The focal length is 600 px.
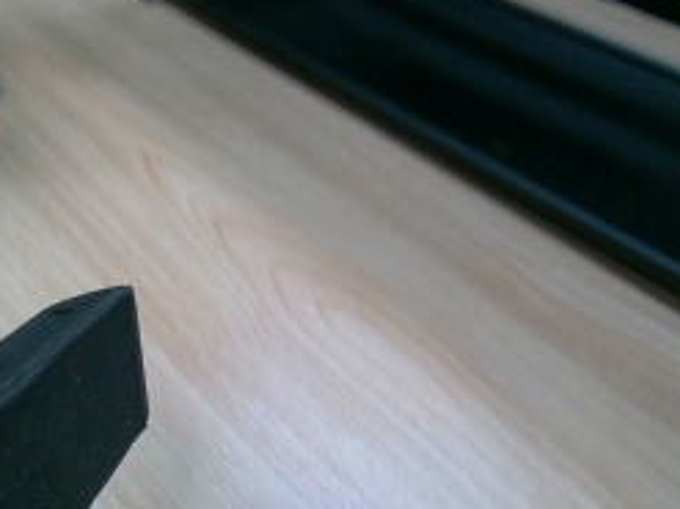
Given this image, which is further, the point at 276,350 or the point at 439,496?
the point at 276,350

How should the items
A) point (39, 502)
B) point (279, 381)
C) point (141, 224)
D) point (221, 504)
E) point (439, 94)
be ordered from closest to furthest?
point (39, 502) → point (221, 504) → point (279, 381) → point (141, 224) → point (439, 94)

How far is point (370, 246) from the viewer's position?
283mm

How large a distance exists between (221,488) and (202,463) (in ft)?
0.035

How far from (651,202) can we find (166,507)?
0.279m

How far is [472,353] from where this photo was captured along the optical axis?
0.239m

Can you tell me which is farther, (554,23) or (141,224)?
(554,23)

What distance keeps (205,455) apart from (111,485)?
2.8cm

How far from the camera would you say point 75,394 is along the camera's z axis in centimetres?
7.8

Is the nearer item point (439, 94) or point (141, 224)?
point (141, 224)

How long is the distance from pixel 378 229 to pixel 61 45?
25.4 centimetres

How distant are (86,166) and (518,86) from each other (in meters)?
0.280

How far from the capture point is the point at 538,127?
1.196 feet

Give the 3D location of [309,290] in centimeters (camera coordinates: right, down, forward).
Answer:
(-1.2, 1.5, 25.5)

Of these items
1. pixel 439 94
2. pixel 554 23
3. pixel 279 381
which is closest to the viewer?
pixel 279 381

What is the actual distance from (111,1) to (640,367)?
1.447 feet

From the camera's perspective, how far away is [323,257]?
272mm

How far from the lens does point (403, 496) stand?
0.617 ft

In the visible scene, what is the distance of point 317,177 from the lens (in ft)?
1.049

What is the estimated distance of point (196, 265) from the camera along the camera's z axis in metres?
0.257

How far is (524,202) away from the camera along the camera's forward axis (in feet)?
1.045

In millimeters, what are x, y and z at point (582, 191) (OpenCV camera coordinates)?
(130, -34, 314)

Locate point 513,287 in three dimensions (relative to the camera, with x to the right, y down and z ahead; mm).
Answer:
(80, 15, 272)
